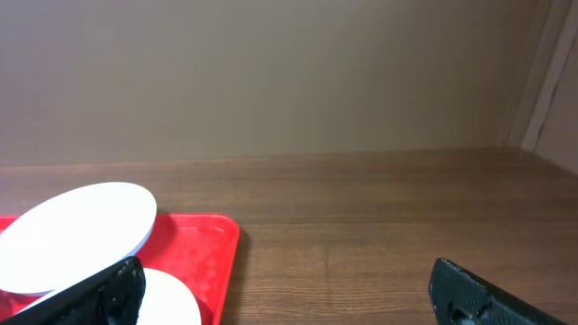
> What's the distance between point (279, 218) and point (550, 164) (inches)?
Approximately 20.9 inches
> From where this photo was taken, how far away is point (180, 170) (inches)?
Approximately 22.8 inches
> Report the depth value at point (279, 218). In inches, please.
Approximately 16.8 inches
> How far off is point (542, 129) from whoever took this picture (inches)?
Approximately 23.7 inches
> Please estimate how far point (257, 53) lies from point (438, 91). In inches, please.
Approximately 14.3 inches
